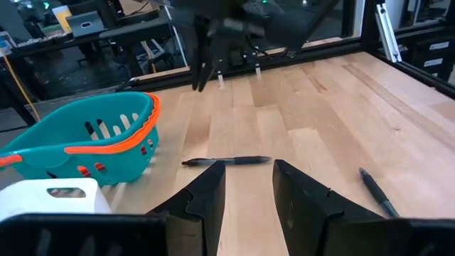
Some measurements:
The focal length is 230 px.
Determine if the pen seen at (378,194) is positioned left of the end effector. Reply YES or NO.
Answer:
NO
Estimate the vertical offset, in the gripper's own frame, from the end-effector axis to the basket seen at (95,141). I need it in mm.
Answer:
down: 61 millimeters
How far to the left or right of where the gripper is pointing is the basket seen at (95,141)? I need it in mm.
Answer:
left: 186 millimeters
